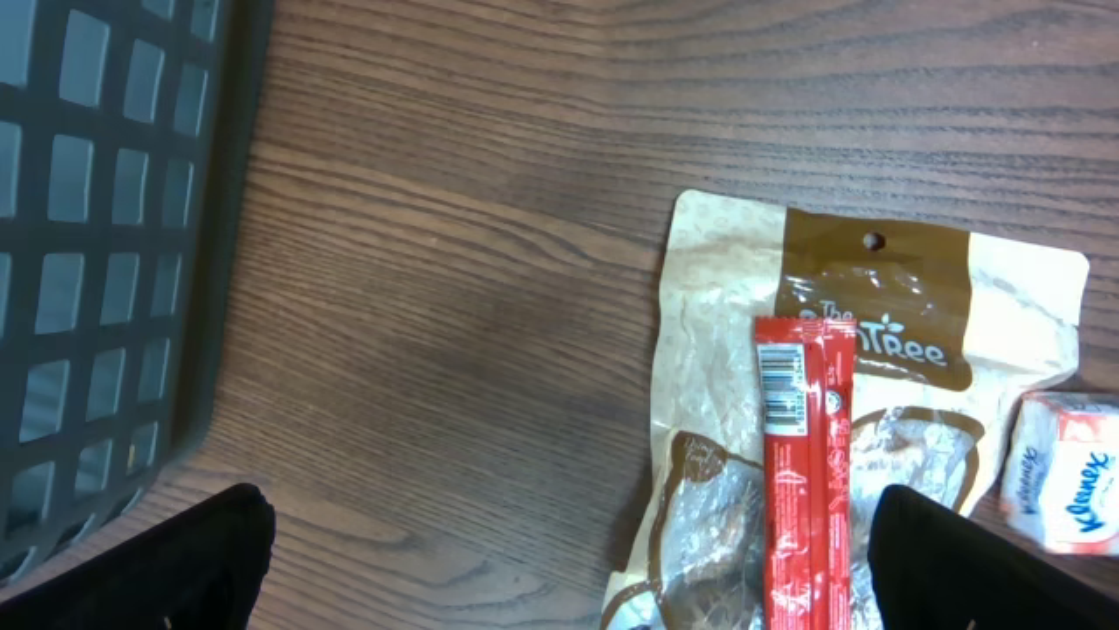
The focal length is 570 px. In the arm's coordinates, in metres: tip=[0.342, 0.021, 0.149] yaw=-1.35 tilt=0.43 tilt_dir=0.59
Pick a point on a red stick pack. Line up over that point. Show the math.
Red stick pack: at (806, 347)
Spot straight below the gripper: (618, 373)
Gap right in the picture ≈ 0.069 m
Gap up in the picture ≈ 0.017 m
Picture right, in the arm's axes = (cos(yaw), sin(yaw)) = (cos(-1.35), sin(-1.35)) = (0.219, -0.976)
Picture up, in the arm's axes = (-sin(yaw), cos(yaw)) = (0.976, 0.219)
Move = gap right × picture right + gap up × picture up = 0.069 × (0.219, -0.976) + 0.017 × (0.976, 0.219) = (0.032, -0.064) m
Goal = tip + move = (0.342, 0.021) + (0.032, -0.064) = (0.374, -0.043) m
Length of the move = √(0.032² + (-0.064)²) = 0.072 m
Lined up to begin with (within 0.02 m)? 0.072 ≥ 0.02, so no
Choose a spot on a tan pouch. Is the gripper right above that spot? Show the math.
Tan pouch: at (962, 298)
Spot straight below the gripper: (618, 373)
Gap right in the picture ≈ 0.129 m
Gap up in the picture ≈ 0.036 m
Picture right, in the arm's axes = (cos(yaw), sin(yaw)) = (cos(-1.35), sin(-1.35)) = (0.219, -0.976)
Picture up, in the arm's axes = (-sin(yaw), cos(yaw)) = (0.976, 0.219)
Move = gap right × picture right + gap up × picture up = 0.129 × (0.219, -0.976) + 0.036 × (0.976, 0.219) = (0.063, -0.118) m
Goal = tip + move = (0.342, 0.021) + (0.063, -0.118) = (0.405, -0.097) m
Length of the move = √(0.063² + (-0.118)²) = 0.134 m
Lined up (within 0.02 m)? 0.134 ≥ 0.02, so no
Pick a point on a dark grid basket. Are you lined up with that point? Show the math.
Dark grid basket: at (130, 77)
Spot straight below the gripper: (618, 373)
Gap right in the picture ≈ -0.157 m
Gap up in the picture ≈ 0.107 m
Picture right, in the arm's axes = (cos(yaw), sin(yaw)) = (cos(-1.35), sin(-1.35)) = (0.219, -0.976)
Picture up, in the arm's axes = (-sin(yaw), cos(yaw)) = (0.976, 0.219)
Move = gap right × picture right + gap up × picture up = -0.157 × (0.219, -0.976) + 0.107 × (0.976, 0.219) = (0.070, 0.177) m
Goal = tip + move = (0.342, 0.021) + (0.070, 0.177) = (0.412, 0.198) m
Length of the move = √(0.070² + 0.177²) = 0.190 m
Lined up (within 0.02 m)? 0.190 ≥ 0.02, so no
